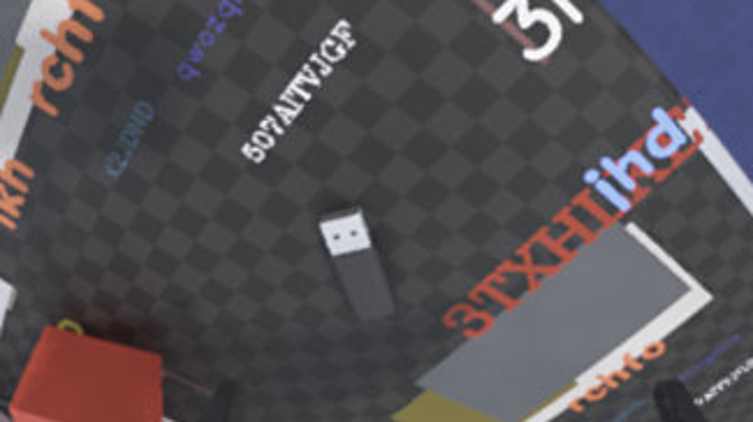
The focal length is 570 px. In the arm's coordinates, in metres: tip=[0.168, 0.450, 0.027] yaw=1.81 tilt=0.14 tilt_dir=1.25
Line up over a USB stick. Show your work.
USB stick: at (357, 265)
Where the gripper would land: (427, 233)
Error right in the image ≈ -0.022 m
Error up in the image ≈ -0.005 m
Image right, in the arm's axes = (cos(yaw), sin(yaw)) = (cos(1.81), sin(1.81)) = (-0.237, 0.972)
Image up, in the arm's axes = (-sin(yaw), cos(yaw)) = (-0.972, -0.237)
Move = error right × image right + error up × image up = -0.022 × (-0.237, 0.972) + (-0.005) × (-0.972, -0.237) = (0.010, -0.020) m
New position = tip + move = (0.168, 0.450) + (0.010, -0.020) = (0.178, 0.430) m
Length of the move = √(0.010² + (-0.020)²) = 0.022 m
Lined up already (within 0.02 m)? 0.022 ≥ 0.02, so no
